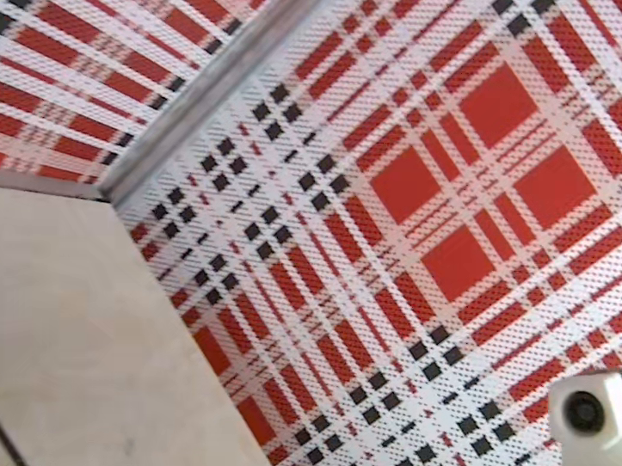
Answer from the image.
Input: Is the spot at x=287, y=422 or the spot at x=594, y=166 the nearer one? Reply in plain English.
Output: Weighing the spot at x=287, y=422 against the spot at x=594, y=166 for camera distance, the nearer is the spot at x=594, y=166.
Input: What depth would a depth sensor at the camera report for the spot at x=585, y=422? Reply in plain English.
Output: From the viewpoint of this photo, the spot at x=585, y=422 is 262 millimetres away.
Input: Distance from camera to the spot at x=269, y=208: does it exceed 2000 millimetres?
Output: No
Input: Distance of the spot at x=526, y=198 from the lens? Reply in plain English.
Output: The z-distance from the camera to the spot at x=526, y=198 is 687 millimetres.
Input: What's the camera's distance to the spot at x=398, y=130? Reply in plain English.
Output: From the lens, the spot at x=398, y=130 is about 751 millimetres away.
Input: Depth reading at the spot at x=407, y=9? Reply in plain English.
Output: Relative to the camera, the spot at x=407, y=9 sits at a depth of 754 millimetres.
